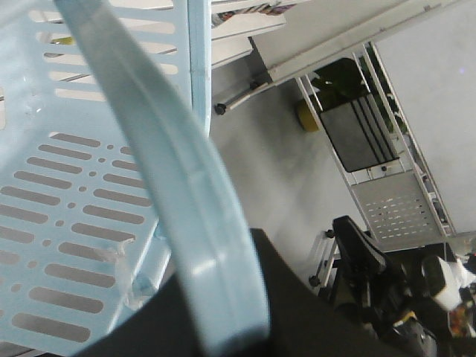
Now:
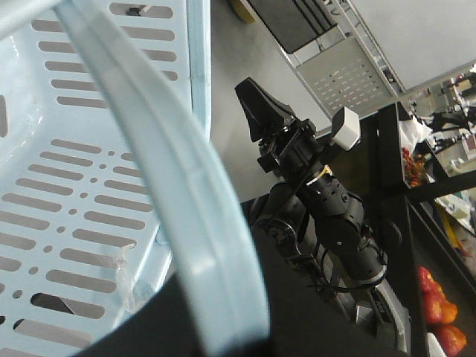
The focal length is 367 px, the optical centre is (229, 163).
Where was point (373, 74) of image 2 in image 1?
[426, 210]
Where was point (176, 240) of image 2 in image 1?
moved
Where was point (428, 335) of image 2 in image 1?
out of view
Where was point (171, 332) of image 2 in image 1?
on the gripper
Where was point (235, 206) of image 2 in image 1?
moved
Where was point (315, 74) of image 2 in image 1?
[369, 195]
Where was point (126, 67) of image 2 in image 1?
moved
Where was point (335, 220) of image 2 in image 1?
out of view
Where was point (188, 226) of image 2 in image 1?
moved
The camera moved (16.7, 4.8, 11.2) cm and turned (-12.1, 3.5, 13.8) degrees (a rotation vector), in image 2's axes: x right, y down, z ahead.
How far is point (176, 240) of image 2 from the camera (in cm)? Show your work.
In image 1: it moved, so can't triangulate
Depth ≈ 7.0 cm
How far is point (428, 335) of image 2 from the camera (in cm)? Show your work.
In image 1: out of view, so can't triangulate
Depth ≈ 104.9 cm
